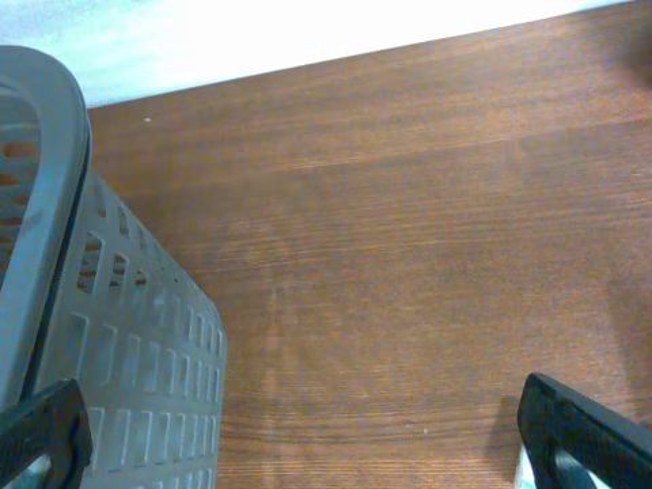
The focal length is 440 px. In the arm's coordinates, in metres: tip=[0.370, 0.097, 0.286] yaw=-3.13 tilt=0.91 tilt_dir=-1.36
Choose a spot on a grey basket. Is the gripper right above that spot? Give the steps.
Grey basket: pixel (30, 292)
Where the gripper would land: (391, 434)
Offset right in the picture ≈ -0.095 m
Offset up in the picture ≈ 0.035 m
Picture right, in the arm's axes = (cos(yaw), sin(yaw)) = (cos(-3.13), sin(-3.13)) = (-1.000, -0.012)
Picture up, in the arm's axes = (-sin(yaw), cos(yaw)) = (0.012, -1.000)
Move = offset right × picture right + offset up × picture up = -0.095 × (-1.000, -0.012) + 0.035 × (0.012, -1.000) = (0.095, -0.034) m
Goal = tip + move = (0.370, 0.097) + (0.095, -0.034) = (0.465, 0.063) m
Distance to move = √(0.095² + (-0.034)²) = 0.101 m
Lined up (within 0.02 m)? 0.101 ≥ 0.02, so no
